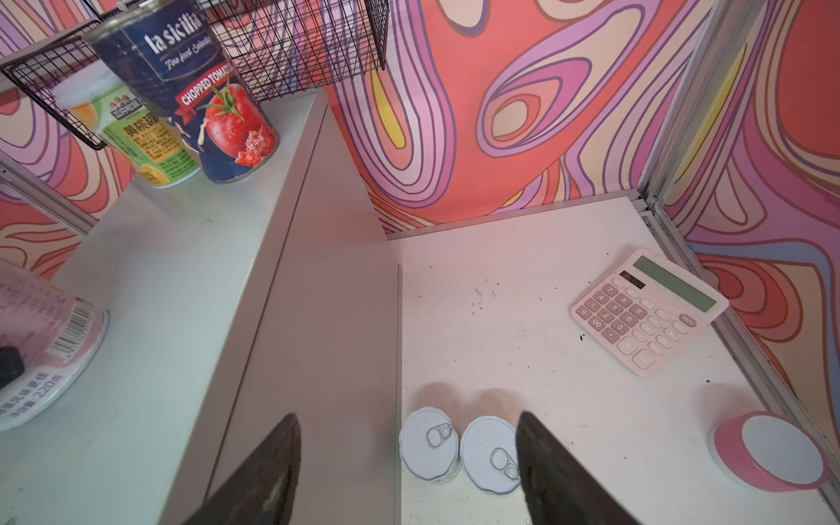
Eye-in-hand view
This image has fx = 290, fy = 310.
width of the calculator (millimetres)? Number only.
150

Estimate the distance from the camera to the calculator. [millimetres] Number only.
415

